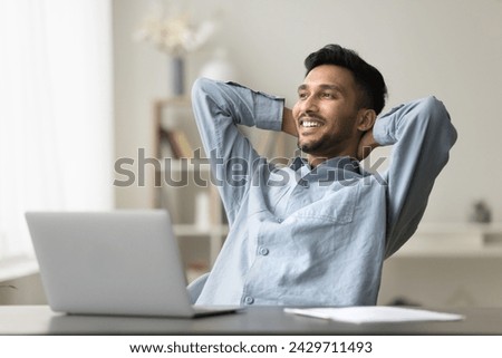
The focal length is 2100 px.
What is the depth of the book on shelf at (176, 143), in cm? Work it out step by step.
Edges: (159, 128), (192, 156)
Real size ≈ 15.9 cm
Size in the image = √((192 − 159)² + (156 − 128)²) = 43 px
Depth = focal length × real size ÷ size in the image = 2100 × 15.9 ÷ 43 = 776.5 cm
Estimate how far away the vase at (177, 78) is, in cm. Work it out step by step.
Edges: (177, 55), (178, 96)
Real size ≈ 14.9 cm
Size in the image = √((178 − 177)² + (96 − 55)²) = 41 px
Depth = focal length × real size ÷ size in the image = 2100 × 14.9 ÷ 41 = 763.2 cm
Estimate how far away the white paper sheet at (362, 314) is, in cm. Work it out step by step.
Edges: (294, 314), (463, 316)
Real size ≈ 30.4 cm
Size in the image = √((463 − 294)² + (316 − 314)²) = 169 px
Depth = focal length × real size ÷ size in the image = 2100 × 30.4 ÷ 169 = 377.8 cm
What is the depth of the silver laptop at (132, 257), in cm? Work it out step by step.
Edges: (50, 307), (237, 307)
Real size ≈ 33.5 cm
Size in the image = 237 − 50 = 187 px
Depth = focal length × real size ÷ size in the image = 2100 × 33.5 ÷ 187 = 376.2 cm
